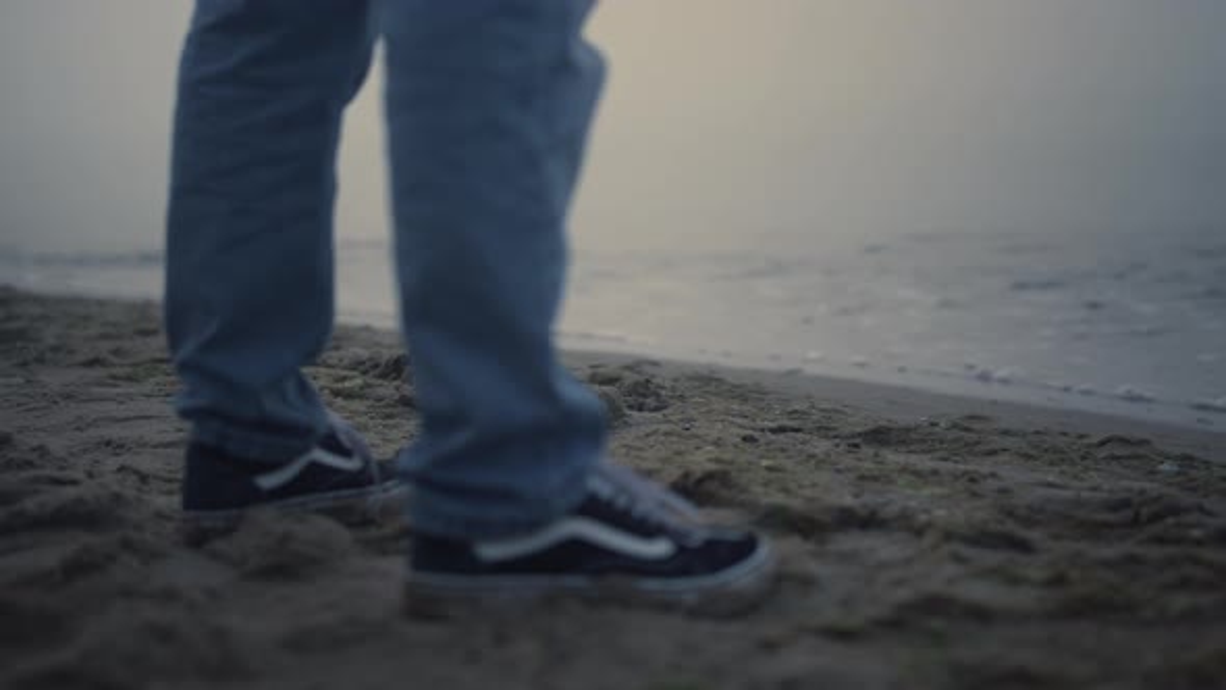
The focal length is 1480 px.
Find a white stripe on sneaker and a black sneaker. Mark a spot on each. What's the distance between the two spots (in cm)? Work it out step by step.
White stripe on sneaker: at (580, 533), depth ~ 116.1 cm
Black sneaker: at (597, 560), depth ~ 116.4 cm
Difference across the image ~ 2.5 cm
Depth difference = 116.4 - 116.1 = 0.3 cm
Distance = sqrt(difference across the image**2 + depth difference**2) = sqrt(2.5**2 + 0.3**2) = 2.5 cm
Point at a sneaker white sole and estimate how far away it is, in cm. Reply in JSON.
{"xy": [595, 591], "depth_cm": 115.9}
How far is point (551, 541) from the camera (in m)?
1.152
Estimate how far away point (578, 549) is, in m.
1.160
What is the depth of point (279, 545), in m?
1.248
